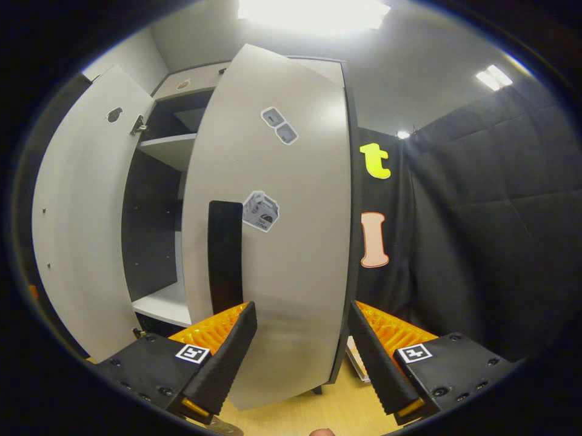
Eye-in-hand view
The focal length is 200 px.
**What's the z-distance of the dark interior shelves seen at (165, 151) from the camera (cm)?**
43.2 cm.

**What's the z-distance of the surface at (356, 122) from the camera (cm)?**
34.4 cm.

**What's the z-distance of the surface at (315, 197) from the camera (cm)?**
31.1 cm.

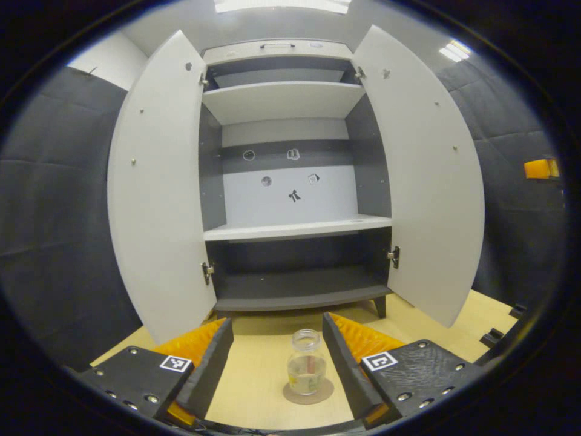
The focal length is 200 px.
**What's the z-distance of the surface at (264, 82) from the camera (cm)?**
59.6 cm.

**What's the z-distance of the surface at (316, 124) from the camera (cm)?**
71.1 cm.

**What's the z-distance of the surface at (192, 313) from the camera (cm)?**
31.1 cm.

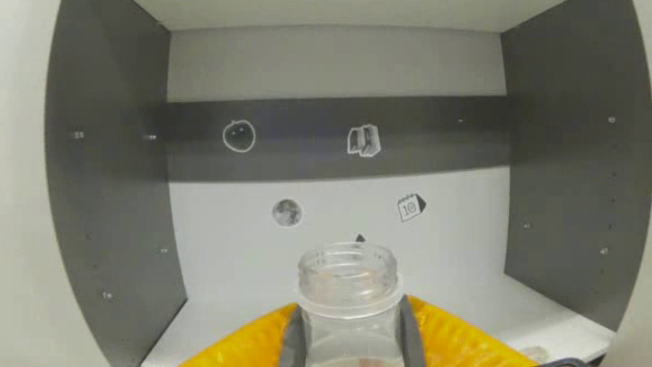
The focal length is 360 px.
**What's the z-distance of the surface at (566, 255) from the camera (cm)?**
38.6 cm.

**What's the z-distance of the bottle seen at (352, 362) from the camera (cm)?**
11.3 cm.

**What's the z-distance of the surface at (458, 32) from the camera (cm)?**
47.5 cm.

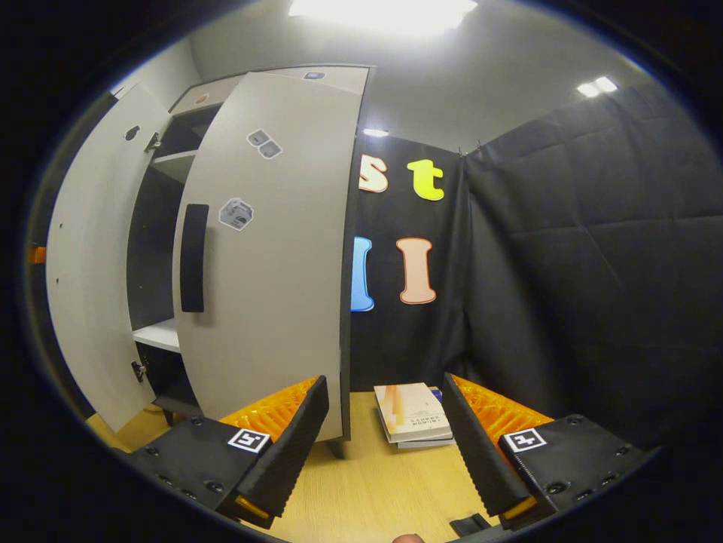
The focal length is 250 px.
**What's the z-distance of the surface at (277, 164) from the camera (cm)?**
34.8 cm.

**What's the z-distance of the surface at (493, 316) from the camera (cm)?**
86.7 cm.

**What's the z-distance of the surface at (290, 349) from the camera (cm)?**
36.0 cm.

